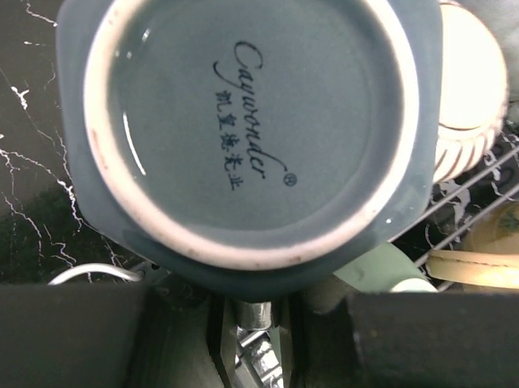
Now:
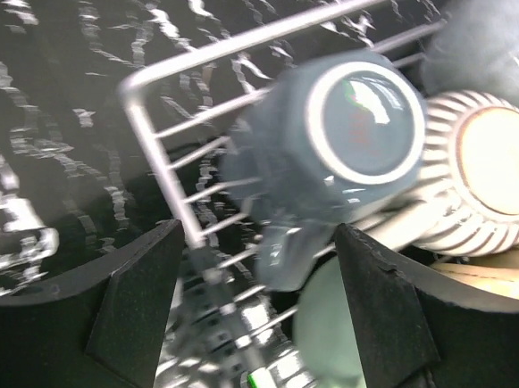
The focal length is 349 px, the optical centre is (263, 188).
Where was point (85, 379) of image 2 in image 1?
on the gripper
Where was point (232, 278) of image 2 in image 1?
hidden
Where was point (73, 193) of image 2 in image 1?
[13, 190]
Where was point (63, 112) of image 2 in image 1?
out of view
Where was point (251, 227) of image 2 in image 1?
hidden
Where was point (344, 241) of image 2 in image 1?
on the gripper
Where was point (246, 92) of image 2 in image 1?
hidden
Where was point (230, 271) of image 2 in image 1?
hidden
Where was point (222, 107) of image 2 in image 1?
hidden
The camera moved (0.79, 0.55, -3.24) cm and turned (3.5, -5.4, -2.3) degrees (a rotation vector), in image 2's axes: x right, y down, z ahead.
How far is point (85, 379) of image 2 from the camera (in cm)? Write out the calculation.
Same point in image 1: it moves with the camera, so can't triangulate
Depth: about 7.2 cm
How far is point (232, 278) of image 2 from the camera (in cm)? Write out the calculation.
Same point in image 1: hidden, so can't triangulate
Depth: about 26.3 cm
